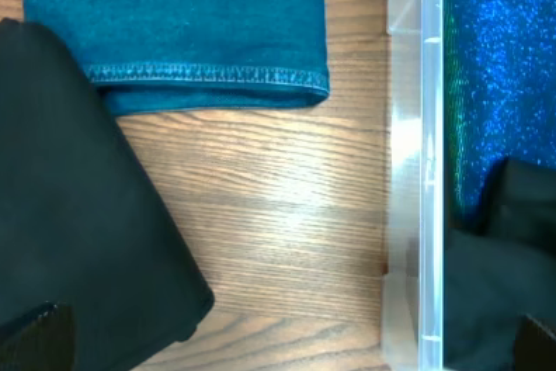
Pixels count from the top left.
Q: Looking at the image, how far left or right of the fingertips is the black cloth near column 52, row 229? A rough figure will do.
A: 16 cm left
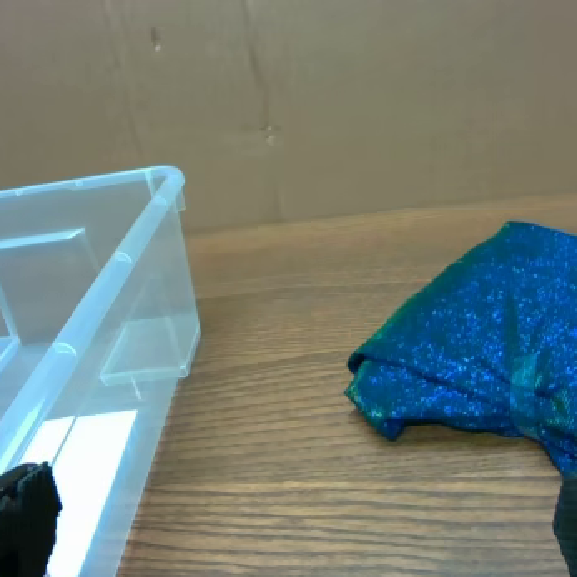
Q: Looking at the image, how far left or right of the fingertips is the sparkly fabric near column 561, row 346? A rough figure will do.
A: 15 cm right
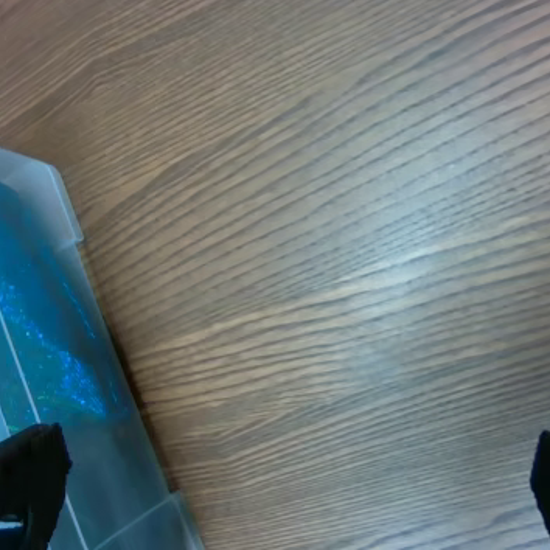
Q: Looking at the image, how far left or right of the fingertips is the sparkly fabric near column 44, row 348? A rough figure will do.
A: 16 cm left
